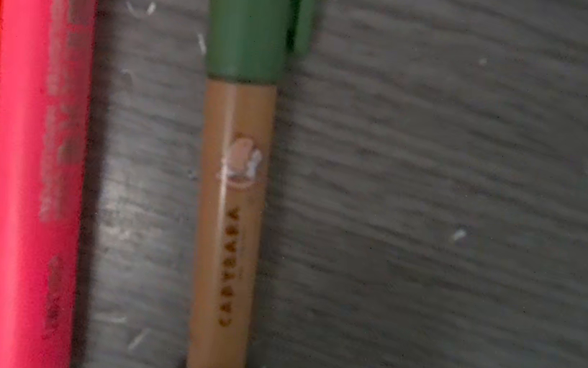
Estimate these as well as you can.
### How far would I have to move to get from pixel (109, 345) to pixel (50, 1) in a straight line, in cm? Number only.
6.2

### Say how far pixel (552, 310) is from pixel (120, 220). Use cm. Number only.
7.8

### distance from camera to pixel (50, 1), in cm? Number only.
6.6

